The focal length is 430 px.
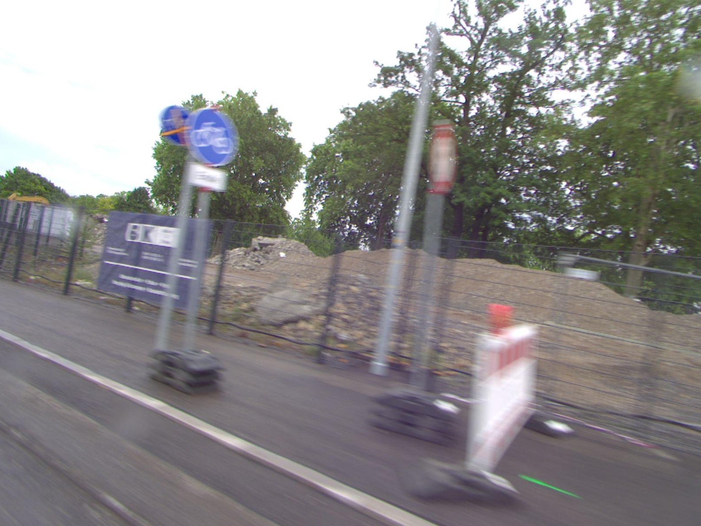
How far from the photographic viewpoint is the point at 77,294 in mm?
11499

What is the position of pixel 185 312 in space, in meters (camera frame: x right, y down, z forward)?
(-3.16, 0.92, 8.51)

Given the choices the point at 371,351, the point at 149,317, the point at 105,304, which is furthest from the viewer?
the point at 105,304

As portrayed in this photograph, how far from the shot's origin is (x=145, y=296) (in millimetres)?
9200

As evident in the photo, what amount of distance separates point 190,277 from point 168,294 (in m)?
0.69

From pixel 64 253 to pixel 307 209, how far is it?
30.7 meters

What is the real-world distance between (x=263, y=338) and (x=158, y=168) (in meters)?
66.4

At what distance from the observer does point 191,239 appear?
8.63m

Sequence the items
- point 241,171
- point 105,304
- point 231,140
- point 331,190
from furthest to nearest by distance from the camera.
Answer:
point 241,171 → point 331,190 → point 105,304 → point 231,140

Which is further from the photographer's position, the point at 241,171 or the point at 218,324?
the point at 241,171

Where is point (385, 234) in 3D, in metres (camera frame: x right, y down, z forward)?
(4.01, -3.06, 48.70)

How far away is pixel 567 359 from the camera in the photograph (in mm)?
8656

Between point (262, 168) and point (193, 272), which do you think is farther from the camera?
point (262, 168)

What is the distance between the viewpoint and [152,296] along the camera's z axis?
9061 mm

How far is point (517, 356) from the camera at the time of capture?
167 inches

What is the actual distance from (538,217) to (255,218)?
44.7m

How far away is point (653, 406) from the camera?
696cm

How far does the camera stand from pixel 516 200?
29.4m

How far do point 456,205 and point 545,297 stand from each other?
10128 mm

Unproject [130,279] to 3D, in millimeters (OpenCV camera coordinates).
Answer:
(-4647, 351, 9455)

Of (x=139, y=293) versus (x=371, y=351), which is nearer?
(x=371, y=351)

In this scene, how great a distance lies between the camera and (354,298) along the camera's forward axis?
33.0 feet

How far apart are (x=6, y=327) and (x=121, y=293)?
2.85 metres
